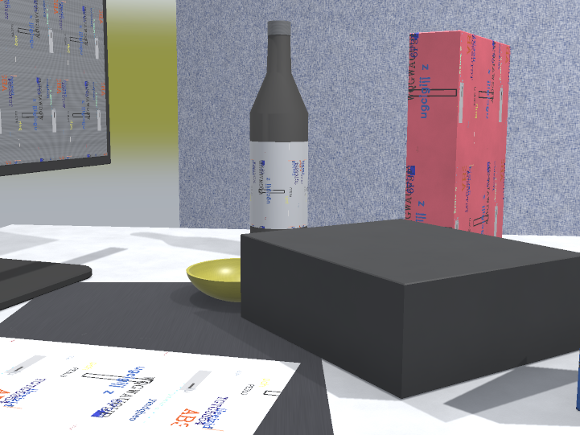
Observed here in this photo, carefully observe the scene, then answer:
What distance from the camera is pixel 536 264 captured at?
516mm

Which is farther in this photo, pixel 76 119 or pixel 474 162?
pixel 76 119

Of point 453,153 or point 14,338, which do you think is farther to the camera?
point 453,153

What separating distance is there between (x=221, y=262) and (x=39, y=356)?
0.258 meters

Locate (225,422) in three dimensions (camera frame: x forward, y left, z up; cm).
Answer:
(42.6, 3.8, -12.3)

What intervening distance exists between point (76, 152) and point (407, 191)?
418 millimetres

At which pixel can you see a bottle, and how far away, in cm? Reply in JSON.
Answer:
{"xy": [278, 142], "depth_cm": 88.4}

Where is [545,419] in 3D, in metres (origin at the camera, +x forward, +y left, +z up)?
(0.433, -0.156, -0.124)

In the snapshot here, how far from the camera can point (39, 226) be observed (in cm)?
116.8

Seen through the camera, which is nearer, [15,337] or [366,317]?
[366,317]

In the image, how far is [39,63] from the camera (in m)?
0.821

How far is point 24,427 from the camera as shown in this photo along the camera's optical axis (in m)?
0.420

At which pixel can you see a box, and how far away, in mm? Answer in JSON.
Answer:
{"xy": [413, 300], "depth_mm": 455}

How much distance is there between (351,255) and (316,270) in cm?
3.0

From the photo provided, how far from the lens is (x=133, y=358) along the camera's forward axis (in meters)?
0.538

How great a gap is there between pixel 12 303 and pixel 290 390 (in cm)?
33.7

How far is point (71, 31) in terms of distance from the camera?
87.3 cm

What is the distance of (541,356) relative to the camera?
1.749 feet

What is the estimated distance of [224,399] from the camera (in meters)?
0.461
